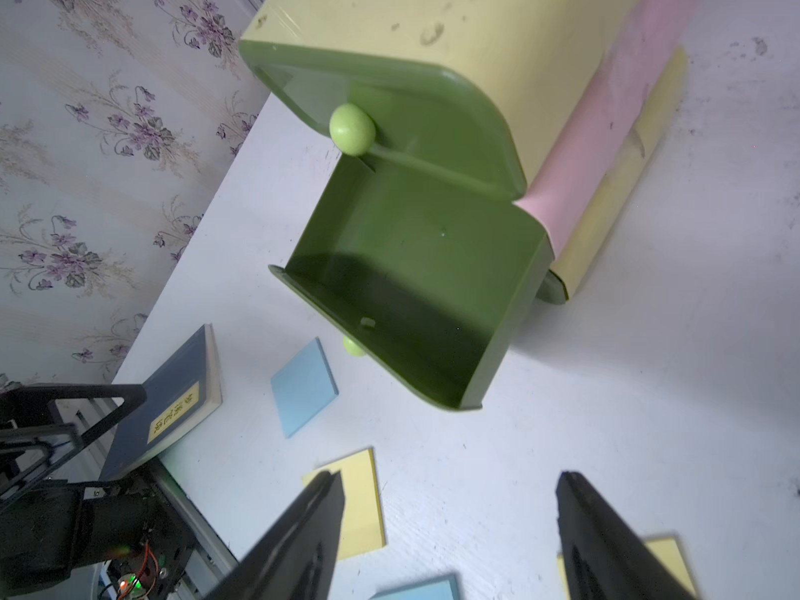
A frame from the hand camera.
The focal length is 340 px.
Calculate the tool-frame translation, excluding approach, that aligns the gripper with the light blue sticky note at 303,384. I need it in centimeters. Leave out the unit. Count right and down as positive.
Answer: [-16.0, 16.8]
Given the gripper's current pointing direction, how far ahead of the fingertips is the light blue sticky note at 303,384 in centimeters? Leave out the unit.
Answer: 24.2
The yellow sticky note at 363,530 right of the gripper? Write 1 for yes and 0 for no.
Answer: 0
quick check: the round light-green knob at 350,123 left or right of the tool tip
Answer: left
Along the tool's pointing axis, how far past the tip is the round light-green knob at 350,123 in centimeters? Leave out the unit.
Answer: 12.8
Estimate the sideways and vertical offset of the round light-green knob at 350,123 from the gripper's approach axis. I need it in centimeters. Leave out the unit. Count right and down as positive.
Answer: [-4.8, -8.5]
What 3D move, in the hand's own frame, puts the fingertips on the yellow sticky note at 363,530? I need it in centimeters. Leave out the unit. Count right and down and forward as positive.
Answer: [-7.1, 22.0, 12.0]
